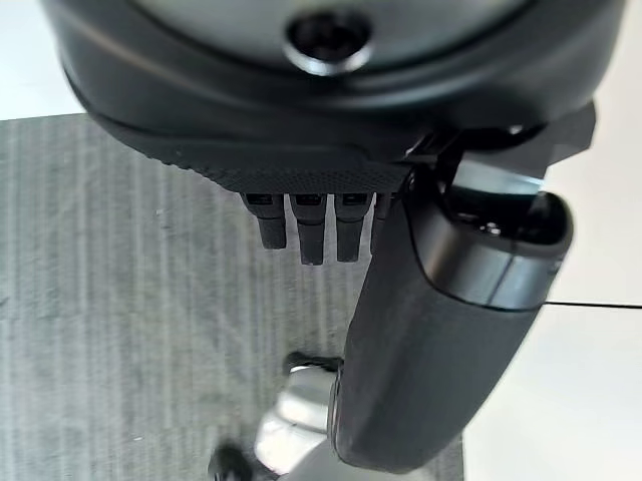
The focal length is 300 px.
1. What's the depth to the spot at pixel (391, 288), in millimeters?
Its depth is about 68 millimeters.
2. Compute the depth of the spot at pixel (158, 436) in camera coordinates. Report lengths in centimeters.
I'd say 54 centimeters.
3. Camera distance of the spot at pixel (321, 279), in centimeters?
Approximately 56 centimeters.
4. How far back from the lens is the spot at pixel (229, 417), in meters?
0.54 meters, roughly.
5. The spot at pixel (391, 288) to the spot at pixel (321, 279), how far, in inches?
Just about 20 inches.
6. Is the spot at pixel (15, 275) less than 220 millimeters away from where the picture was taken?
no
